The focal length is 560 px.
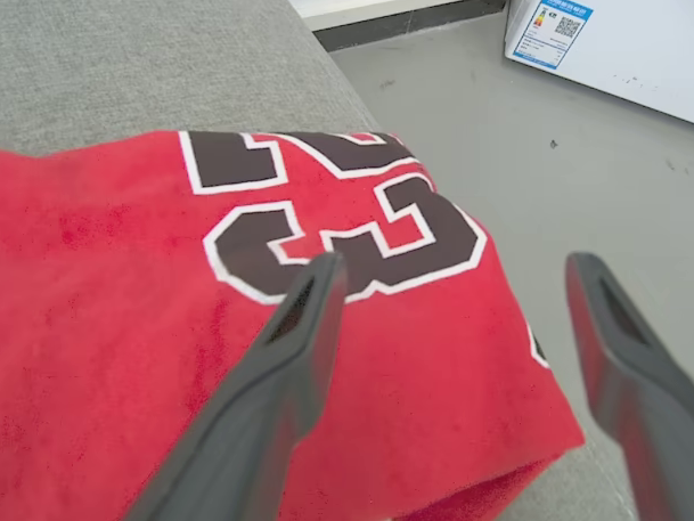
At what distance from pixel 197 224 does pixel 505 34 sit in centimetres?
78.8

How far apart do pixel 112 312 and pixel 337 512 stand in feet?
0.231

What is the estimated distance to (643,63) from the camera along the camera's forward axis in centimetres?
74.2

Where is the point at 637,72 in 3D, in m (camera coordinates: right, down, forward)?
(0.428, -0.281, 0.756)

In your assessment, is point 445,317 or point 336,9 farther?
point 336,9

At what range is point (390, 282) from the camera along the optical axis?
16.5 cm

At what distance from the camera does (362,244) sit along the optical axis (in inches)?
6.79

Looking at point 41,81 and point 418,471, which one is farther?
point 41,81

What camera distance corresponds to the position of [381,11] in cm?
69.3

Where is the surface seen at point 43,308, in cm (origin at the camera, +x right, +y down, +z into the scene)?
(-6.8, 1.1, 14.1)

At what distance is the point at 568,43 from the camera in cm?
75.4

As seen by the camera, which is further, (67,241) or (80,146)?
(80,146)

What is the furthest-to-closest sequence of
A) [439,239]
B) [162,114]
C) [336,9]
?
[336,9]
[162,114]
[439,239]

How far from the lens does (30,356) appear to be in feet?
0.452

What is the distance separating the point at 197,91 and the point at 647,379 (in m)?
0.200

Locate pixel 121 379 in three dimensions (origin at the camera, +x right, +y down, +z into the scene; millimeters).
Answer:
(-50, 26, 136)

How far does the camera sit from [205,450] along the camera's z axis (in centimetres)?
7.1

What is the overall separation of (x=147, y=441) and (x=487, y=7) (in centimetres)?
82.6

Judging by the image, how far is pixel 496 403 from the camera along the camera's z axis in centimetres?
15.2

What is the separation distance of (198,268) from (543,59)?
769 mm

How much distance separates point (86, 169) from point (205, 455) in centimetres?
12.8

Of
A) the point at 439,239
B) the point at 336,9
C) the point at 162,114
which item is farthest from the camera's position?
the point at 336,9

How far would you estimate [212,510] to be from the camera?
66 mm
